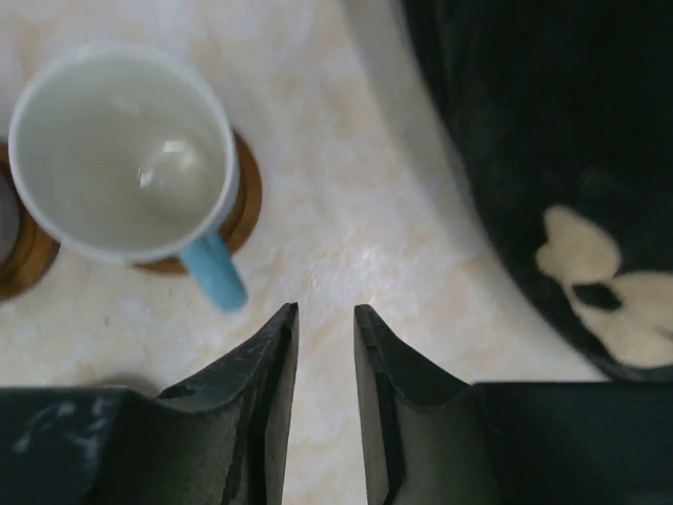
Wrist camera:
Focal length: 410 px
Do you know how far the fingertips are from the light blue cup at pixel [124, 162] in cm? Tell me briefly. Close to 16.9 centimetres.
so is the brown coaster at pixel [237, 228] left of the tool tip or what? yes
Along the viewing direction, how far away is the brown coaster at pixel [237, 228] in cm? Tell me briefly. About 26.8 centimetres from the camera.
